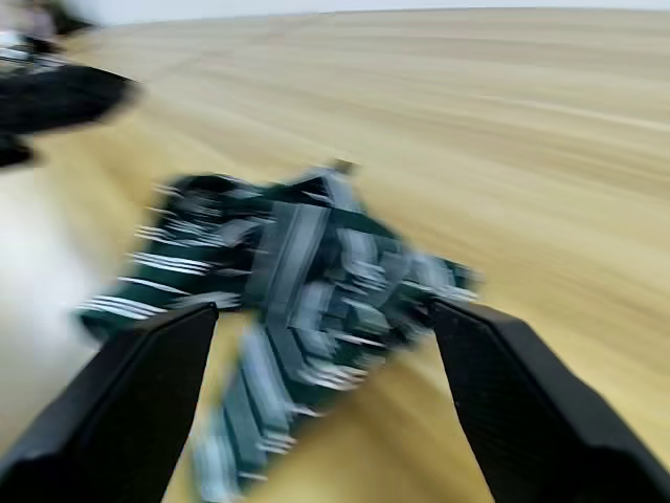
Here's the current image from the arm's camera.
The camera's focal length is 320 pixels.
What's the distance between the surface at (519, 378) and the T-shirt at (304, 271)? Round it. Write numbers in words. -> Twelve centimetres
What's the depth to the T-shirt at (304, 271)? Round it. Write numbers in words. -> Seventeen centimetres
camera to the surface at (519, 378) distance pls
Round it. Write numbers in words. -> Six centimetres
How far is the surface at (289, 242) from me, looking through this camera? Round it. Write numbers in words. -> Eighteen centimetres
From this vantage point, how far off is the surface at (206, 227)? Round it. Write numbers in words. -> Twenty-four centimetres
I want to know how far the surface at (289, 242) is from the surface at (206, 227). Round it. Write numbers in words. -> Nine centimetres
Verify: the surface at (380, 254) has smaller depth from the camera than the surface at (470, 325). -> No
what is distance of the surface at (200, 358) to the camera
Round it. Write numbers in words. -> Nine centimetres
